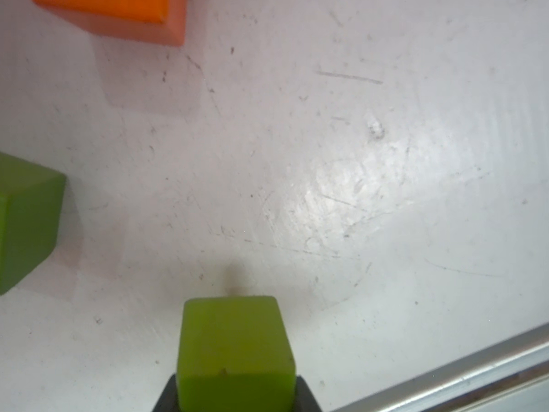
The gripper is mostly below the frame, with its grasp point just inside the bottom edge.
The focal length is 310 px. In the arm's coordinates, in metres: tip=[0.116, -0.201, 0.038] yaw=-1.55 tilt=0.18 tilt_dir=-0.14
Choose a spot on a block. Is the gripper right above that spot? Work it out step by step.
Block: pixel (235, 344)
Where the gripper would land: (231, 393)
Error right in the picture ≈ 0.001 m
Error up in the picture ≈ 0.023 m
Picture right, in the arm's axes = (cos(yaw), sin(yaw)) = (cos(-1.55), sin(-1.55)) = (0.021, -1.000)
Picture up, in the arm's axes = (-sin(yaw), cos(yaw)) = (1.000, 0.021)
Move = error right × picture right + error up × picture up = 0.001 × (0.021, -1.000) + 0.023 × (1.000, 0.021) = (0.023, -0.001) m
Target = tip + move = (0.116, -0.201) + (0.023, -0.001) = (0.139, -0.202) m
Length of the move = √(0.023² + (-0.001)²) = 0.023 m
Lined up (within 0.02 m)? 0.023 ≥ 0.02, so no
